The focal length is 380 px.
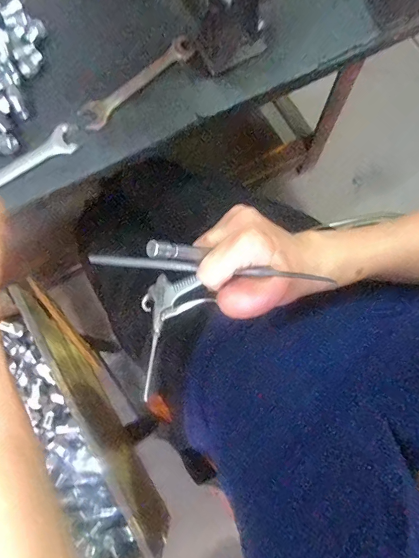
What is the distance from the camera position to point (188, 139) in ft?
1.639

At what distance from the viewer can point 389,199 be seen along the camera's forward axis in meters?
1.183

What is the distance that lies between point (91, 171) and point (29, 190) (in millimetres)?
76

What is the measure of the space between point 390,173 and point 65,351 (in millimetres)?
1033

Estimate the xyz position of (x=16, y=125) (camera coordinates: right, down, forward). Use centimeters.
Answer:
(-23.0, -18.3, 45.5)

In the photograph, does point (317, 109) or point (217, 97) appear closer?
point (217, 97)

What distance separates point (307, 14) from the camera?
1.752ft

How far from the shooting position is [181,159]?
0.509m

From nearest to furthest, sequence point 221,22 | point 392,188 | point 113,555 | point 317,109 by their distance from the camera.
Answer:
point 113,555
point 221,22
point 317,109
point 392,188

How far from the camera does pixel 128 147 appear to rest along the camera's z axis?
479 mm

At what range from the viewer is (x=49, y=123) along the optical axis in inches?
18.28

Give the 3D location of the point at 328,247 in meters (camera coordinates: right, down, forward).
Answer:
(0.098, -0.026, 0.312)

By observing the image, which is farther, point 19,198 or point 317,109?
point 317,109

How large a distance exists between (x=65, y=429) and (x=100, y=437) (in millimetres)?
52

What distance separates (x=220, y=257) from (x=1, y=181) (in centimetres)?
30.9

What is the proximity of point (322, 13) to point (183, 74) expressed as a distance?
0.238m

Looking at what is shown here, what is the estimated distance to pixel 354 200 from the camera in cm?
118.6

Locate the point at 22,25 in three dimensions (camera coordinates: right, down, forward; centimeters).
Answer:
(-23.9, -32.5, 48.8)

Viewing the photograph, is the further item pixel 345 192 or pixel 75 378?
pixel 345 192

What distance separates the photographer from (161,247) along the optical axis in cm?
24.6

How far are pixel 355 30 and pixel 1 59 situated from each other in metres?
0.480

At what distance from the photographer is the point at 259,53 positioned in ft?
1.640

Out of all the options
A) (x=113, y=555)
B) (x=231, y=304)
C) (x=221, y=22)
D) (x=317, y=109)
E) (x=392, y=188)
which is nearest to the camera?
(x=231, y=304)
